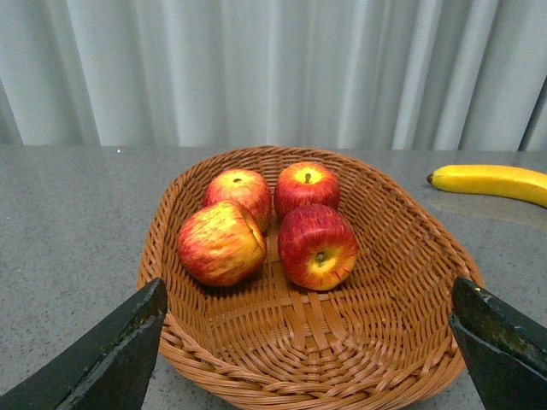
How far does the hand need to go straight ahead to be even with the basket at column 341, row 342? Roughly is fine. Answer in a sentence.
The fingertips would draw level with the basket at column 341, row 342 after a forward move of 9 cm.
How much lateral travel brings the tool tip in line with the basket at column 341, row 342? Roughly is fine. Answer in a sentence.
In the left-right direction, the basket at column 341, row 342 is displaced from the claw by 4 cm to the right.
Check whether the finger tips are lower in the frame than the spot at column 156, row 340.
No.
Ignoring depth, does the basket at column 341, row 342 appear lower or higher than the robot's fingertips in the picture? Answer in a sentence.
The basket at column 341, row 342 is lower in the picture.
